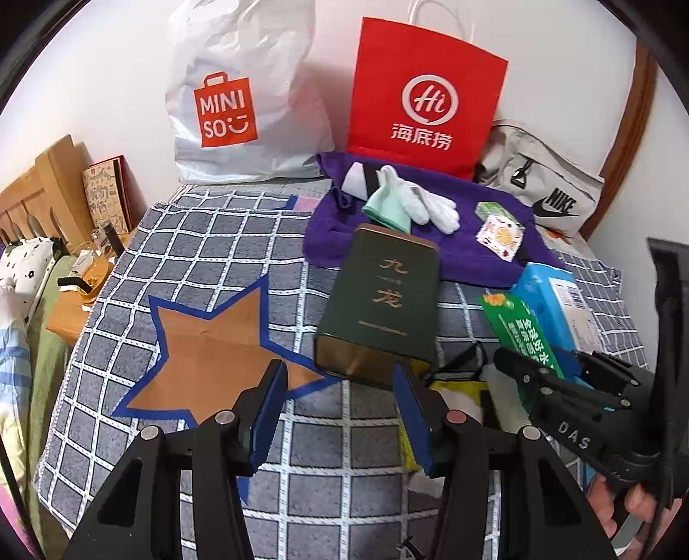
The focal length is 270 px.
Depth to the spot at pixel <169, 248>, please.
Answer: ~26.4 centimeters
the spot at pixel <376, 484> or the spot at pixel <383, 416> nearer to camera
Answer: the spot at pixel <376, 484>
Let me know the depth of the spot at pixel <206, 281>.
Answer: ~24.6 centimeters
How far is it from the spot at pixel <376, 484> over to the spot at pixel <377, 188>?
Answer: ~31.2 centimeters
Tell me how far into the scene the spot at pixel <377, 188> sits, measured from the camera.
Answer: ~30.9 centimeters
